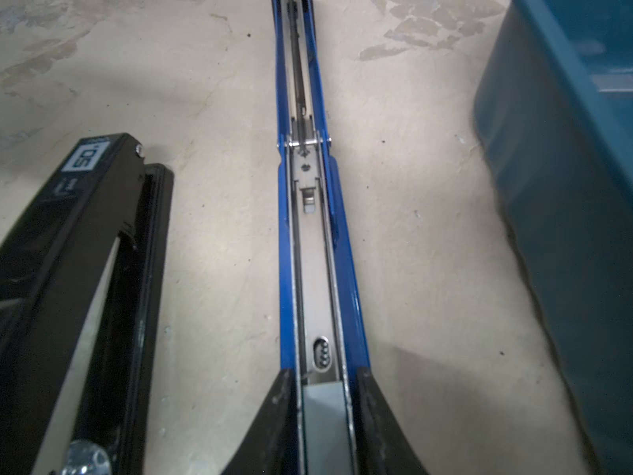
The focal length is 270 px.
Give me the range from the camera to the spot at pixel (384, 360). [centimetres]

10.9 cm

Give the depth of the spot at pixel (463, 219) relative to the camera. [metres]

0.130 m

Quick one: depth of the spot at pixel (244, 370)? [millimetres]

113 mm

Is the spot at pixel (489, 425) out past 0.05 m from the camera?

yes

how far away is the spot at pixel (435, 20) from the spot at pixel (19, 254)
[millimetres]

259 mm

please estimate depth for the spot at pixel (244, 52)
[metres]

0.194 m

